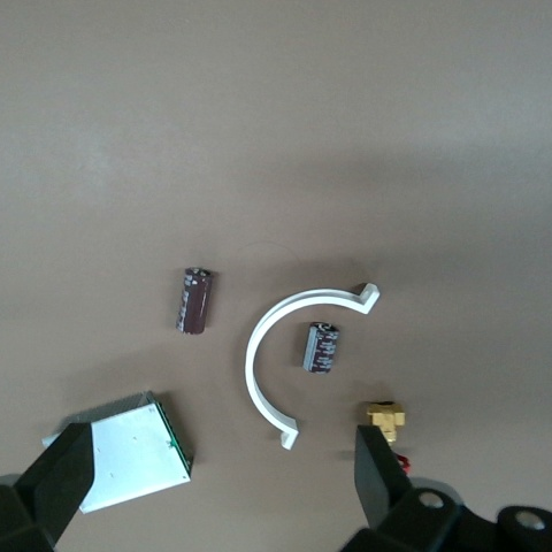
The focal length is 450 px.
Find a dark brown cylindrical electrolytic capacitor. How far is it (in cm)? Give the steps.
Position in the image: (198, 278)
Endpoints: (189, 334), (200, 268)
Span in pixels = sqrt((200 - 189)**2 + (334 - 268)**2) = 67 px
Real span ~ 6.6 cm
Distance from the camera = focal length * real span / span in pixels = 450 * 6.6 / 67 = 44.3 cm
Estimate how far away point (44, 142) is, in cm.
42.4
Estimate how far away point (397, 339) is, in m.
0.475
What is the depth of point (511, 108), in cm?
41.7
